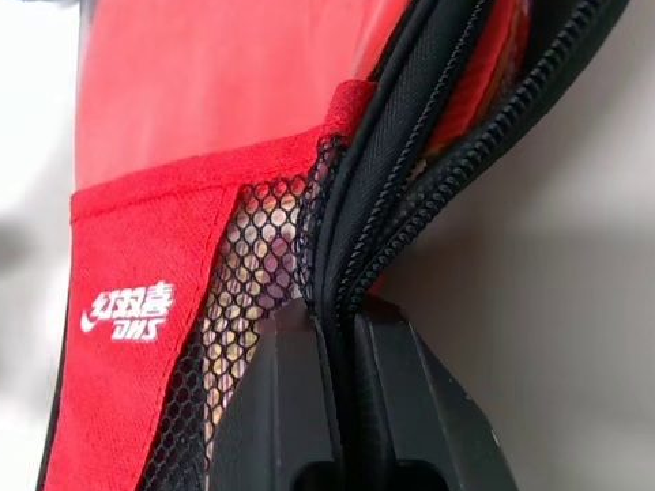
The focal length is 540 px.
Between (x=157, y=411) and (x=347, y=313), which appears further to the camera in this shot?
(x=157, y=411)

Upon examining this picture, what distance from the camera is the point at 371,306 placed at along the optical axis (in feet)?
0.277

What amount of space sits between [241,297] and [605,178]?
7.0 centimetres

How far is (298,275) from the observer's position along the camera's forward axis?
9.2 cm

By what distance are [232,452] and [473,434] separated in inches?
1.15

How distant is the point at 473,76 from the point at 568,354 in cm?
5.0

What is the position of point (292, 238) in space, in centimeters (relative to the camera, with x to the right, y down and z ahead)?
(-0.7, -0.1, 10.2)

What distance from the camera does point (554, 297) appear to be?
0.098 m

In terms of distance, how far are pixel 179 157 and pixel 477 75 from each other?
79 mm

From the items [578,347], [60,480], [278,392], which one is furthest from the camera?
[60,480]

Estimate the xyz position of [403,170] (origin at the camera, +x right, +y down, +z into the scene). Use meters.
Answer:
(0.011, -0.011, 0.083)

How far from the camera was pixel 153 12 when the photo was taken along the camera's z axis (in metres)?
0.162

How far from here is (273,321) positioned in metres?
0.080

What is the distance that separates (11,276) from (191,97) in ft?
0.605

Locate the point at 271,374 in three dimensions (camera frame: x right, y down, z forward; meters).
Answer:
(-0.007, 0.017, 0.069)

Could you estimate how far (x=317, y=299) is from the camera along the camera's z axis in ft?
0.271

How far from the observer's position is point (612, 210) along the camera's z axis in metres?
0.097

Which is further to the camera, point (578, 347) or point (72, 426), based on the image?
point (72, 426)

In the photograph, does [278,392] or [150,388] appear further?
[150,388]

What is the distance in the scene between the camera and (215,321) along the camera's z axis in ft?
0.367

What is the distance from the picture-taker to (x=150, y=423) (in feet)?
0.380

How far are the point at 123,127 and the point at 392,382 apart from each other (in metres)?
0.124

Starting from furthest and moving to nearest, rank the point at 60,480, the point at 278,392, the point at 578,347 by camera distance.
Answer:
the point at 60,480, the point at 578,347, the point at 278,392
